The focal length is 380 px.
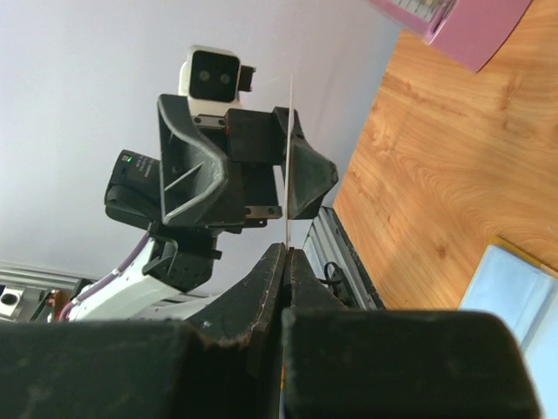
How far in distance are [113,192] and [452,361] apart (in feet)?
1.161

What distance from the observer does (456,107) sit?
420 millimetres

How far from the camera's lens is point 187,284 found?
421mm

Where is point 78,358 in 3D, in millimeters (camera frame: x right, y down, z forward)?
(-17, 13, 33)

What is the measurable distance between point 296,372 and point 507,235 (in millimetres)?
343

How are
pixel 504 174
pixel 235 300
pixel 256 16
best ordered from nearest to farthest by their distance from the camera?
pixel 235 300, pixel 504 174, pixel 256 16

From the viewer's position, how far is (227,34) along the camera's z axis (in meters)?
0.647

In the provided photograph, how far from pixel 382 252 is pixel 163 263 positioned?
288 millimetres

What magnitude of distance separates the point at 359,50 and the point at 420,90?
21.0 cm

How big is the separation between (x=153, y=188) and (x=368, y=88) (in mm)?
500

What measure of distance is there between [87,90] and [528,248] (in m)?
0.700

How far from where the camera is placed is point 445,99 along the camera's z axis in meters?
0.444

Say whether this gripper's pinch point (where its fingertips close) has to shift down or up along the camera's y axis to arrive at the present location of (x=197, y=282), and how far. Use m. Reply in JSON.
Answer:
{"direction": "down", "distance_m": 0.063}

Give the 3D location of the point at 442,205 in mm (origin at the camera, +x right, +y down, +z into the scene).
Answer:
(183, -4, 408)

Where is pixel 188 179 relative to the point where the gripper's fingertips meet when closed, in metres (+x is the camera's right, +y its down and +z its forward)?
(-0.063, -0.037, 0.102)

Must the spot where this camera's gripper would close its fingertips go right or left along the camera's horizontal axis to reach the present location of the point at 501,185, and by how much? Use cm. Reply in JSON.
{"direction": "right", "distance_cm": 20.1}

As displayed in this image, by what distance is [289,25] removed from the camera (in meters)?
0.646

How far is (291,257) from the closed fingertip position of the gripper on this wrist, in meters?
0.019

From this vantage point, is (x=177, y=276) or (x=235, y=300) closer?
(x=235, y=300)

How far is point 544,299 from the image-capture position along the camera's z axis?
0.257 m

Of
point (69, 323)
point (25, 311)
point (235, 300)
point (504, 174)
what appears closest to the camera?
point (69, 323)

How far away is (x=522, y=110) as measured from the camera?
1.062 feet

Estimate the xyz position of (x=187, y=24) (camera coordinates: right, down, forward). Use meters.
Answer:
(-0.154, -0.312, 0.635)

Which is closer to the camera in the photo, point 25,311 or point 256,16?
point 256,16

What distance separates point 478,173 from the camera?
363mm

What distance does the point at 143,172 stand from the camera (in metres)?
0.346

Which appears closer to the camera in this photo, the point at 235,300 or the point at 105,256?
the point at 235,300
